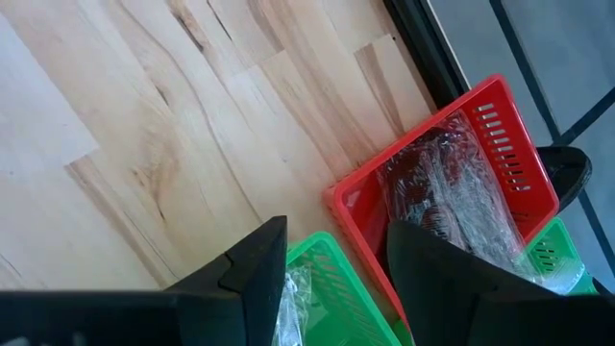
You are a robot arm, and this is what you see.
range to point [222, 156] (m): 0.201
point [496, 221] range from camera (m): 0.207
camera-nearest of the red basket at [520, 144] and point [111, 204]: point [111, 204]
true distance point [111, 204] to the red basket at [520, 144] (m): 0.275
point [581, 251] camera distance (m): 1.665
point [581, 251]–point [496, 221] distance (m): 2.023
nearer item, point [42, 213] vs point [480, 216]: point [42, 213]
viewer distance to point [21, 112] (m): 0.165
